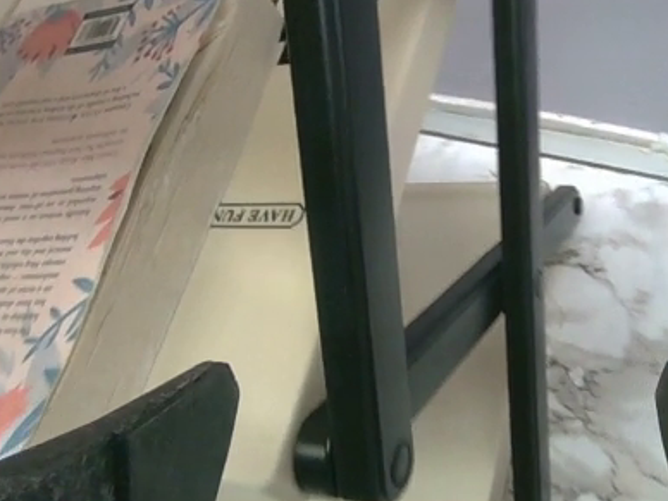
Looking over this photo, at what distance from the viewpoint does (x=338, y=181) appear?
0.594ft

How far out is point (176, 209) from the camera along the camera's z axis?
10.01 inches

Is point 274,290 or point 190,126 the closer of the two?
point 274,290

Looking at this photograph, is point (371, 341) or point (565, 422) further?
point (565, 422)

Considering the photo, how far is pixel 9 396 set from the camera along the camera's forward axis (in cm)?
21.5

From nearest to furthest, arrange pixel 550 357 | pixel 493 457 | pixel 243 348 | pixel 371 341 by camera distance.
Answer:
pixel 371 341 → pixel 243 348 → pixel 493 457 → pixel 550 357

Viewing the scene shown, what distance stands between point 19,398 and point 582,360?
30.7cm

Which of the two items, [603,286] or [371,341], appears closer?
[371,341]

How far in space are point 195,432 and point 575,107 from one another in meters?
0.442

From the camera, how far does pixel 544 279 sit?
0.458 meters

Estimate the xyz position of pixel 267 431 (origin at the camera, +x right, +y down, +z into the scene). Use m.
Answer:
(-0.017, 0.049, 0.208)

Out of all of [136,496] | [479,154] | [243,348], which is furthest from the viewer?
[479,154]

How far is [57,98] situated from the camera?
0.296 metres

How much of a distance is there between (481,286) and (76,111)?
155 mm

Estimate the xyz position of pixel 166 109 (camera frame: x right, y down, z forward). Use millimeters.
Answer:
(-53, -46, 259)

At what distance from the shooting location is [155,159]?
24.8 cm

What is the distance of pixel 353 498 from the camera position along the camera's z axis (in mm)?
200

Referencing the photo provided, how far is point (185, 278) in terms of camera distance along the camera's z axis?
0.829 ft

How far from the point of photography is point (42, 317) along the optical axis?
0.227m

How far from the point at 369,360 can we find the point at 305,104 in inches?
2.55

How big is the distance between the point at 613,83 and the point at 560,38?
0.153 ft

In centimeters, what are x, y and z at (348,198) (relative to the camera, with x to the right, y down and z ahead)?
(0.4, -1.2, 18.2)

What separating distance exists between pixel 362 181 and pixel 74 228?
0.346ft
